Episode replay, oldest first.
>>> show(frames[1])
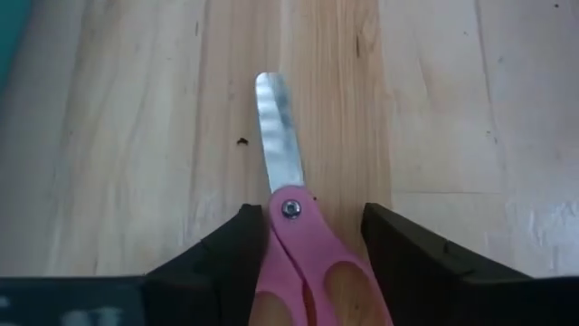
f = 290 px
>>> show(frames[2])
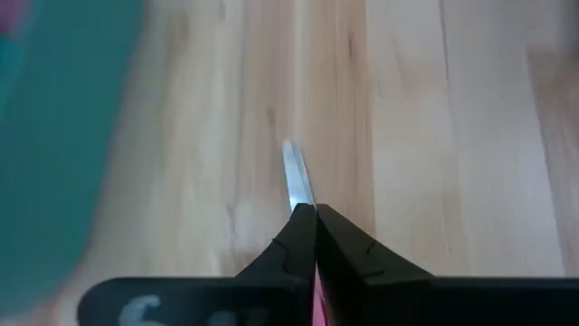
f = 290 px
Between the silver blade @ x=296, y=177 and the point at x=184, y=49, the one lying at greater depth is the point at x=184, y=49.
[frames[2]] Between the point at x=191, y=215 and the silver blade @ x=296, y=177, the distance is 0.064 m.
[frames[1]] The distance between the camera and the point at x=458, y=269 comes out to 0.061 m.
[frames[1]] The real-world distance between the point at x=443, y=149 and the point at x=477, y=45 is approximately 0.046 m.
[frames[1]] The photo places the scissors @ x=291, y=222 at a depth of 0.097 m.
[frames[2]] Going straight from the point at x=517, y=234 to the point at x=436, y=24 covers 0.124 m.
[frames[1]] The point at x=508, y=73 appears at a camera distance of 0.112 m.
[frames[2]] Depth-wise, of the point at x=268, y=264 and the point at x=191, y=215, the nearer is the point at x=268, y=264.
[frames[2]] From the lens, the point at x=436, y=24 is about 0.173 m away.
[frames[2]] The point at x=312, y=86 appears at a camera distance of 0.175 m.
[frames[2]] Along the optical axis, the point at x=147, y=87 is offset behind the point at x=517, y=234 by 0.045 m.
